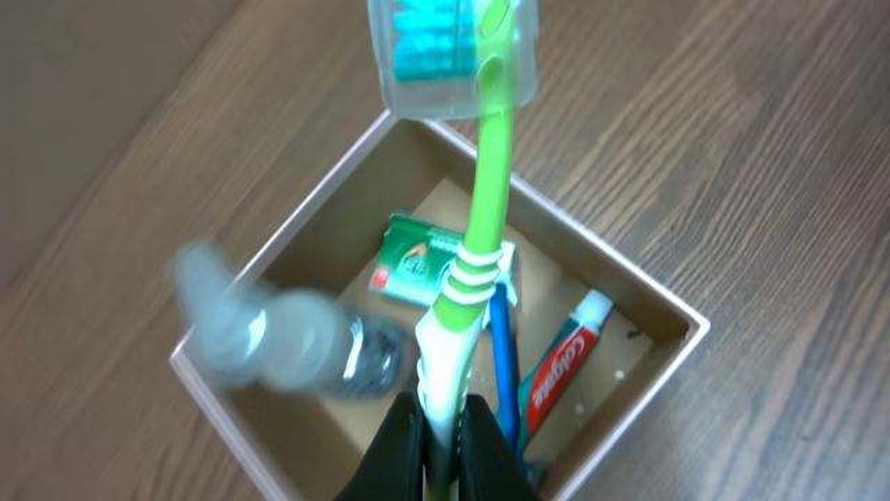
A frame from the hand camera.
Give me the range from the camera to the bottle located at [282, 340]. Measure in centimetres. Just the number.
17.6

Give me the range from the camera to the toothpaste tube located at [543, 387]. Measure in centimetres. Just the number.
27.0

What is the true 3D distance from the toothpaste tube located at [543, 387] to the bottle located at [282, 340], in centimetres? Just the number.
16.0

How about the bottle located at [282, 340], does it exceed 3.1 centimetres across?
Yes

